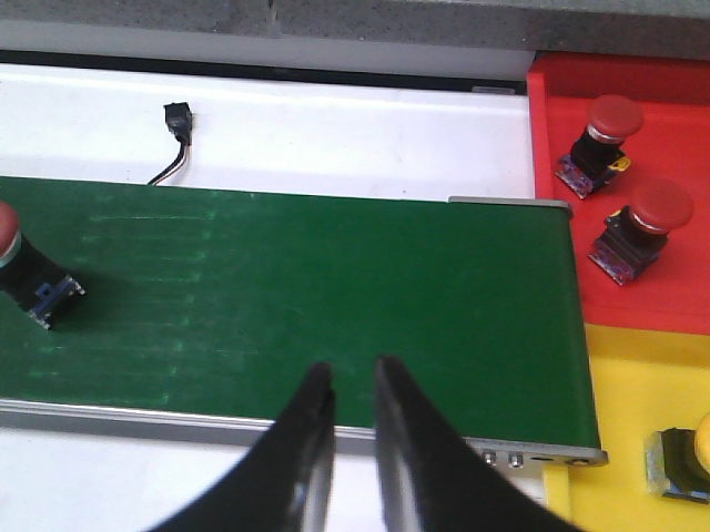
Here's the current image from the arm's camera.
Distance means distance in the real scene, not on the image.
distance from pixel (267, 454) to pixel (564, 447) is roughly 9.6 inches
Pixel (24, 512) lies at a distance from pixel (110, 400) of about 4.2 inches.
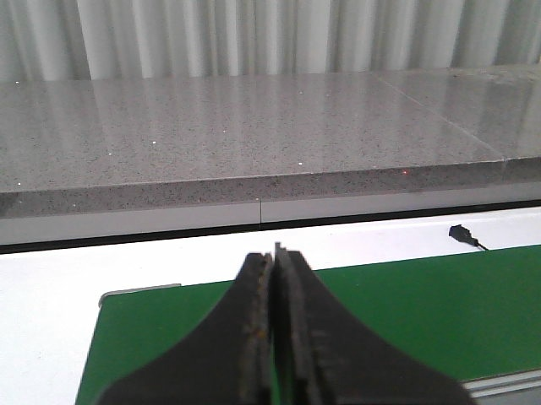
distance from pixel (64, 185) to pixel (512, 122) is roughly 30.2 inches
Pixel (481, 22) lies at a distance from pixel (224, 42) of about 27.8 inches.
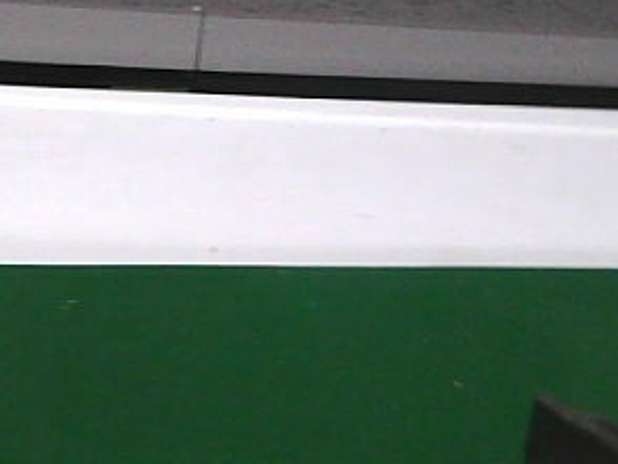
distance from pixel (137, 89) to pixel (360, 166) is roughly 5.1 inches
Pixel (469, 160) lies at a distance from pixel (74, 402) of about 11.9 inches.
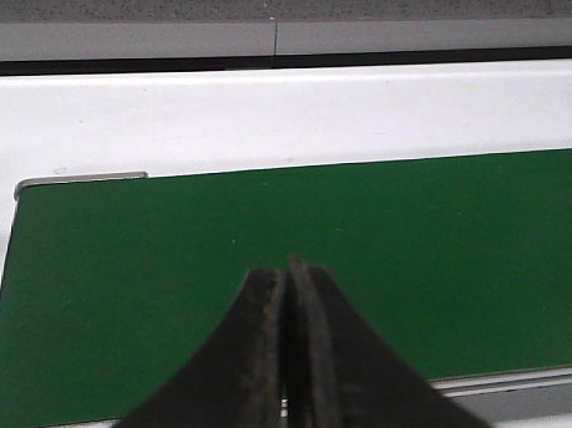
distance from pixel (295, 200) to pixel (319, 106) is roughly 7.1 inches
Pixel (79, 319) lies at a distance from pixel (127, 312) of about 1.0 inches.
